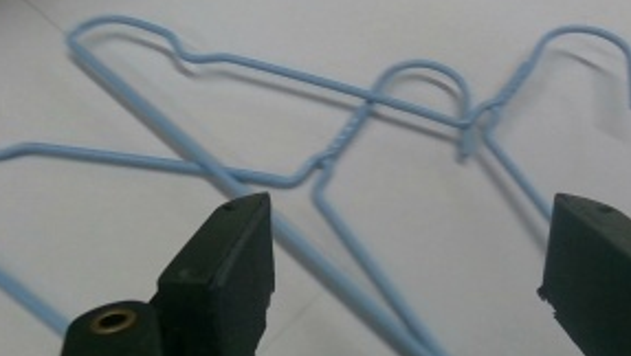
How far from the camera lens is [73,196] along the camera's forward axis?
22.5cm

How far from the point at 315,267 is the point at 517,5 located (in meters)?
0.21

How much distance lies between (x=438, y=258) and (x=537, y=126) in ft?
0.30

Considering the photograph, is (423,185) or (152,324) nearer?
(152,324)

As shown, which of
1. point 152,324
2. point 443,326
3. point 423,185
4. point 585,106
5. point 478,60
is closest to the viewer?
point 152,324

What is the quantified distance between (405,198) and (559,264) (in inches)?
4.82

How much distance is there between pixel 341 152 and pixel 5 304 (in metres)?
0.15

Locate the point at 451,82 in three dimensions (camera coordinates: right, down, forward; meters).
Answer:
(0.074, -0.051, 0.253)

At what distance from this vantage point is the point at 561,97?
24.2 centimetres

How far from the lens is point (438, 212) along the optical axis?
20.7 centimetres

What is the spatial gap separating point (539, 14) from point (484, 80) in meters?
0.07

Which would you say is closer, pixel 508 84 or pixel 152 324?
pixel 152 324

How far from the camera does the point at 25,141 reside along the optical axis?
0.808 ft

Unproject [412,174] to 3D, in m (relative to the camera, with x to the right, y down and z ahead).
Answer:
(0.046, -0.001, 0.220)

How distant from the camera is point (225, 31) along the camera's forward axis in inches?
11.22

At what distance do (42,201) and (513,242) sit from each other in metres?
0.21

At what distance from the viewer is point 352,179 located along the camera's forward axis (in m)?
0.22

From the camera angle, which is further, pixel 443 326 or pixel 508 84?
pixel 508 84

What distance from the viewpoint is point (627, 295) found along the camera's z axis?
70 mm

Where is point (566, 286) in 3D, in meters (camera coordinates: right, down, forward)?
(0.049, 0.021, 0.088)

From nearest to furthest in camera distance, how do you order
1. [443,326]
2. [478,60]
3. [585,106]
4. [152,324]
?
[152,324], [443,326], [585,106], [478,60]

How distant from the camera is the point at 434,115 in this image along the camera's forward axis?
23.6cm

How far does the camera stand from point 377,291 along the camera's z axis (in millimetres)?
188
